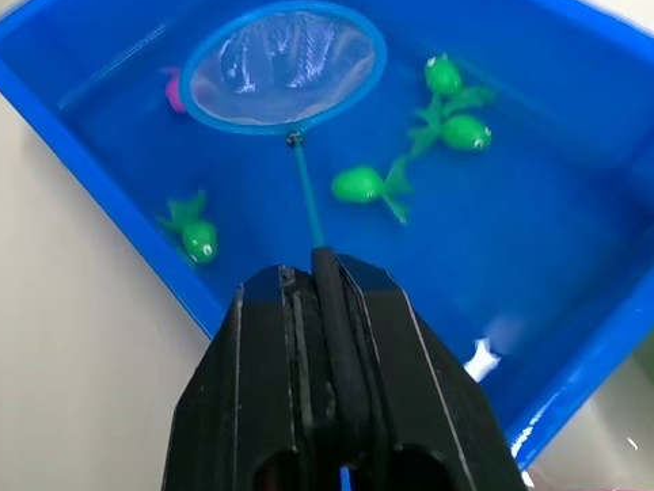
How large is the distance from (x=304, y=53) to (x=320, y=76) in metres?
0.016

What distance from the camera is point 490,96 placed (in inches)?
10.11

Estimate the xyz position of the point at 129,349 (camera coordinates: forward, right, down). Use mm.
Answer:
(248, -94, 50)

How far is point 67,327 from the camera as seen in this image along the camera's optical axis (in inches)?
10.15

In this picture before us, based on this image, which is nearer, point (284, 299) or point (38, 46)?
point (284, 299)

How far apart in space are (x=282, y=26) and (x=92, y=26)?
130mm

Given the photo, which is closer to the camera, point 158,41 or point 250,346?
point 250,346

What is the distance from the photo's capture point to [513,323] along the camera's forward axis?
224mm

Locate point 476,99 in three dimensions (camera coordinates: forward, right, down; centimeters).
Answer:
(25.7, 7.1, -7.0)

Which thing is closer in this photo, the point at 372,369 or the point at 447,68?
the point at 372,369

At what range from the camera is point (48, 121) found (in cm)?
23.4

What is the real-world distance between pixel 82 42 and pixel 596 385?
0.287 meters

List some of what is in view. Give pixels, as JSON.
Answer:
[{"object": "small round net", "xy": [281, 68]}]

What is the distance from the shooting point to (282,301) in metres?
0.072

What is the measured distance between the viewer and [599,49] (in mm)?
210

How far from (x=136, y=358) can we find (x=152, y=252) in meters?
0.072

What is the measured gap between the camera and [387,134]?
25.9 centimetres

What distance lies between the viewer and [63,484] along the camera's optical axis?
237 mm
